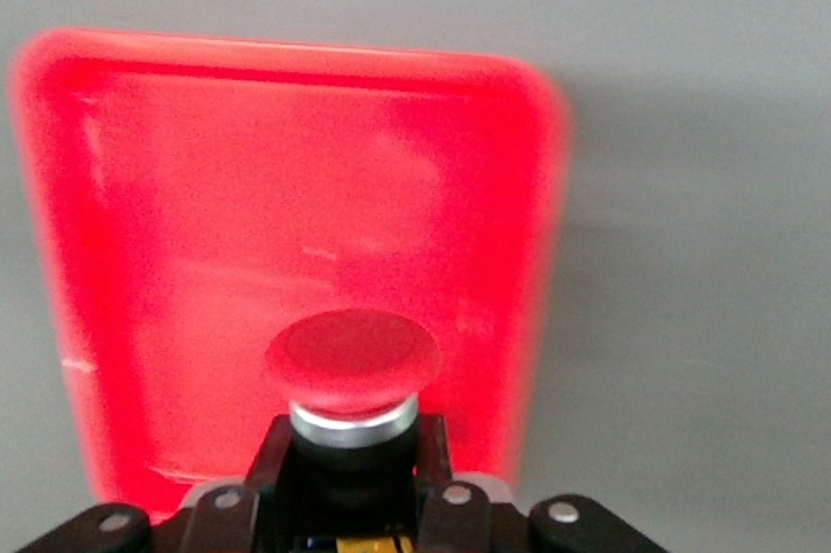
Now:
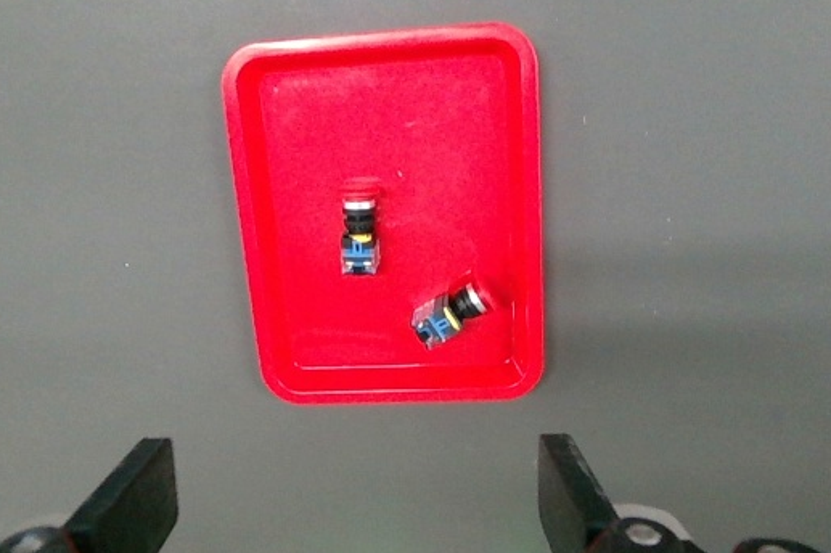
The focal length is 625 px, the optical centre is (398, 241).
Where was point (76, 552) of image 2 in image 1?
on the gripper
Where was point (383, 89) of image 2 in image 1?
[293, 125]
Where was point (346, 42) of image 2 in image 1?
[232, 47]
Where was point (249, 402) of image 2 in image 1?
[89, 502]
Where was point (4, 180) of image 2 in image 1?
out of view
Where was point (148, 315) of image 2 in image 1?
out of view
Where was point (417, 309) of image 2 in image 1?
hidden
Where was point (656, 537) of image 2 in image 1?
on the gripper
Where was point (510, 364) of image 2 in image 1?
hidden
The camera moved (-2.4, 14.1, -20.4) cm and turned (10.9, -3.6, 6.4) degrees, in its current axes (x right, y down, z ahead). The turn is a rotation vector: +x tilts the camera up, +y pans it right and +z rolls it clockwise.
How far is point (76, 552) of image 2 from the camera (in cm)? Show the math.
In image 1: it moves with the camera, so can't triangulate
Estimated depth ≈ 10.9 cm
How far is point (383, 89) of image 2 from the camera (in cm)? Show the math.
In image 1: (293, 125)
Lens distortion: small
Without the rotation = (293, 125) rotated by (-10.9, 3.6, -6.4) degrees = (329, 255)
Shift in y = 255 - 89 = 166 px
Pixels from centre = 255 - 241 = 14 px
Depth = (focal length * move down - pixels from centre * move ahead) / shift = (625 * 14.1 - 14 * (-20.4)) / 166 = (8812.5 - (-285.6)) / 166 = 9098.1 / 166 = 54.8 cm
